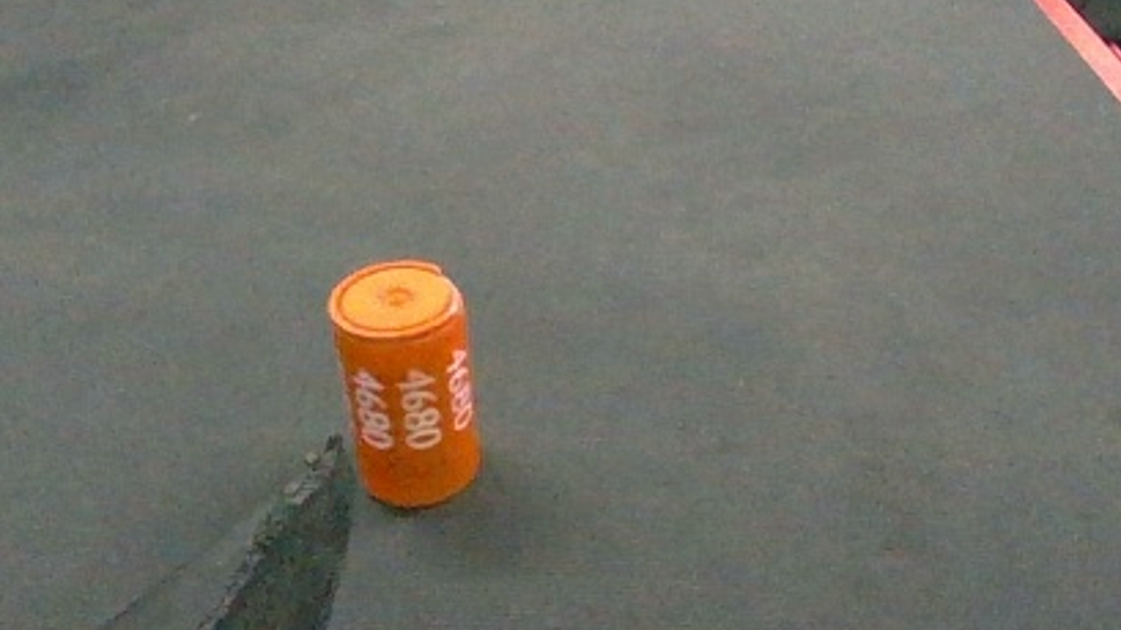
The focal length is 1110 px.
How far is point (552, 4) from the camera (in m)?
0.91
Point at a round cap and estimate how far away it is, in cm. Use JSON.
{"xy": [396, 299], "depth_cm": 37.9}
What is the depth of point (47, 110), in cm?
70.6
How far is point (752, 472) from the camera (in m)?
0.42
